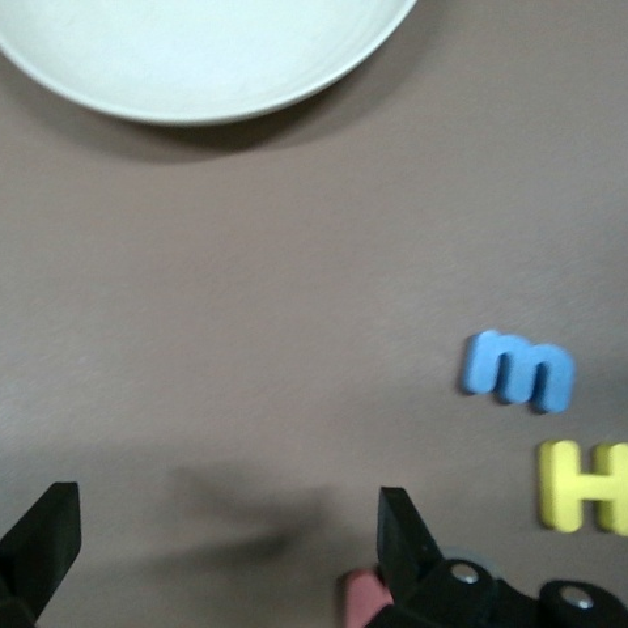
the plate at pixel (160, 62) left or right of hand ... Left.
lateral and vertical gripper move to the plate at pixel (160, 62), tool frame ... Left: 3 cm, up: 17 cm.
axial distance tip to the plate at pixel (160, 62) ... 7 cm.
